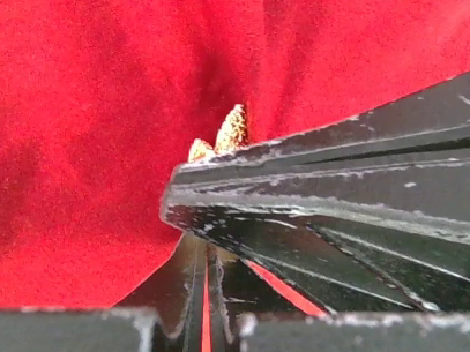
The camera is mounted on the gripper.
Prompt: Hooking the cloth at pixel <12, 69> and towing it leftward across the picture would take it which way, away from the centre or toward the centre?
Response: Away from the centre

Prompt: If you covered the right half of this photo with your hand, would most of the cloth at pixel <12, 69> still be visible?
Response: Yes

